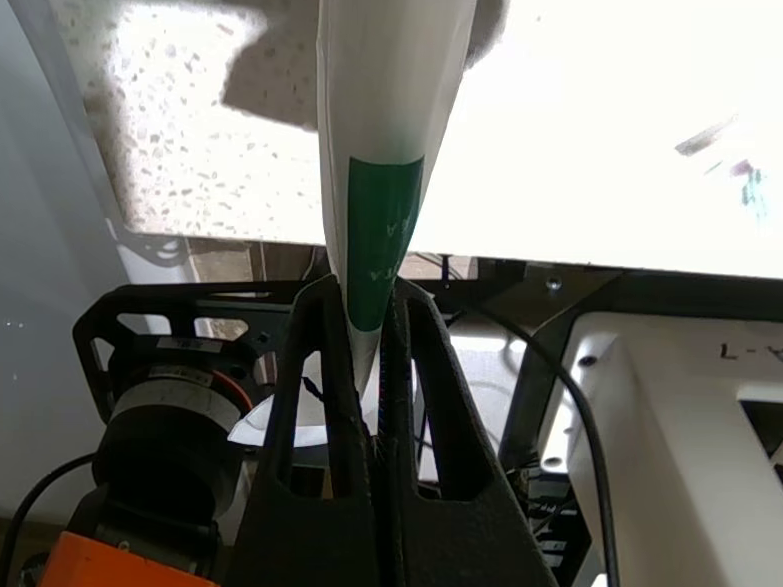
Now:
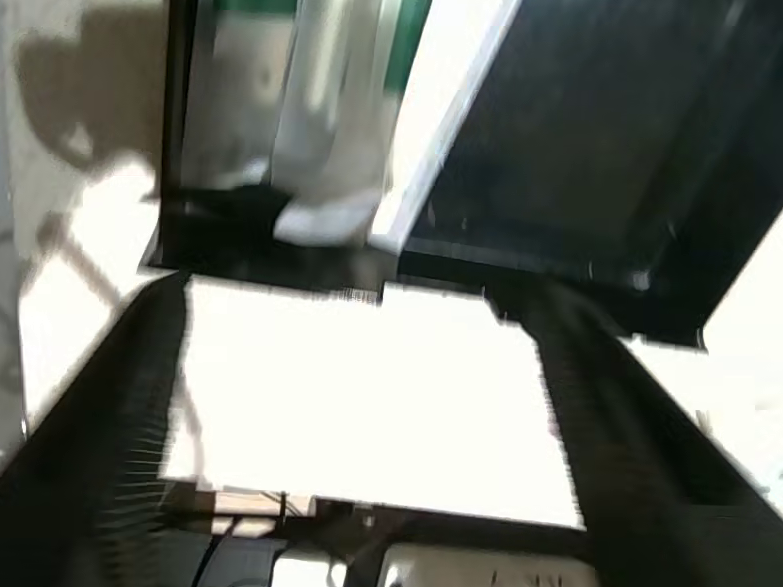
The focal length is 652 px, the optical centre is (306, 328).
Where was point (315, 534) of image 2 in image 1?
[482, 303]
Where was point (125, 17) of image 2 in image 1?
out of view
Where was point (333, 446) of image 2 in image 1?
[522, 189]
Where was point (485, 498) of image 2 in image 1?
[750, 253]
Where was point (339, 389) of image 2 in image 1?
[536, 99]
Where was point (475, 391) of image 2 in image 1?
[773, 81]
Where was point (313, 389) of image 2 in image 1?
[494, 103]
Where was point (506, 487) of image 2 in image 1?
out of view
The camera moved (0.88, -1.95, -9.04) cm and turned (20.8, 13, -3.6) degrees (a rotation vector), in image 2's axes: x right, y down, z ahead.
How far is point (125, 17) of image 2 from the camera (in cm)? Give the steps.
In image 1: out of view, so can't triangulate
Depth by eye ~ 22.2 cm
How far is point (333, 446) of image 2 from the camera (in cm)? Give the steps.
In image 1: (522, 189)
Lens distortion: small
With the camera's turn undone = (522, 189) rotated by (-20.8, -13, 3.6) degrees = (365, 439)
Disparity in x = 365 - 333 = 32 px
Pixels from centre = 365 - 306 = 59 px
Depth = (focal length * move right - pixels from centre * move ahead) / disparity = (652 * 0.88 - 59 * (-9.04)) / 32 = (573.76 - (-533.36)) / 32 = 1107.12 / 32 = 34.6 cm
